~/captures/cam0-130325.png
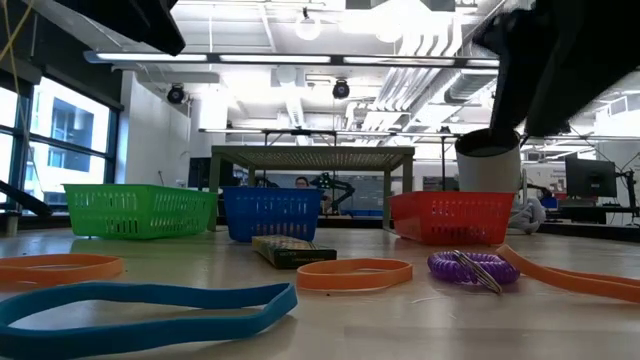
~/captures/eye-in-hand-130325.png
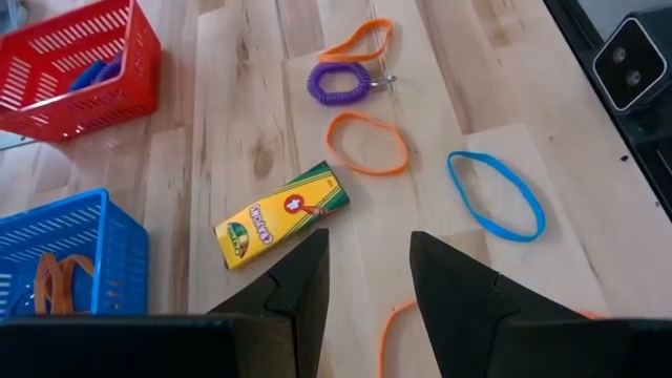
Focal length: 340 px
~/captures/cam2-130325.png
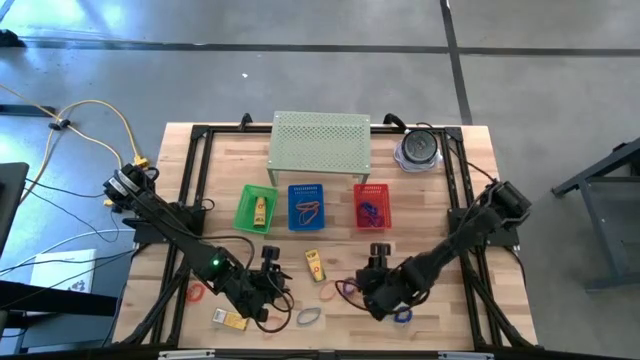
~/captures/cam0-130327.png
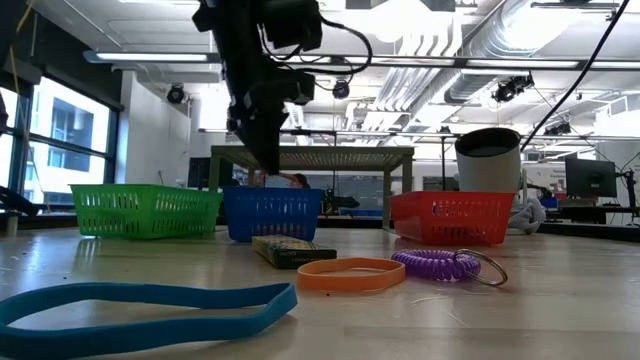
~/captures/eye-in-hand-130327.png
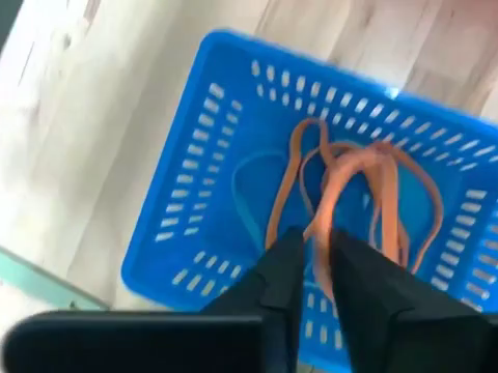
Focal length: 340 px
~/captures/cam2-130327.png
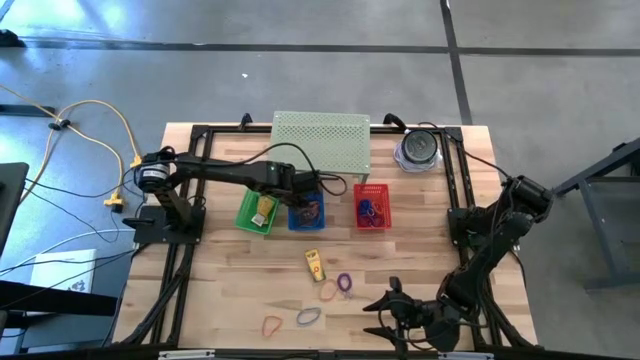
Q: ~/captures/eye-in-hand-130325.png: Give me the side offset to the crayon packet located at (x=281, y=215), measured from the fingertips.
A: Left: 2.0 inches.
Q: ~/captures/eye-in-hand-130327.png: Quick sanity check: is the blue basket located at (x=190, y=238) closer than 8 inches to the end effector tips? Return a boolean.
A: True
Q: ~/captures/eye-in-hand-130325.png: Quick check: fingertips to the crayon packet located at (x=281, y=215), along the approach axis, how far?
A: 4.9 inches.
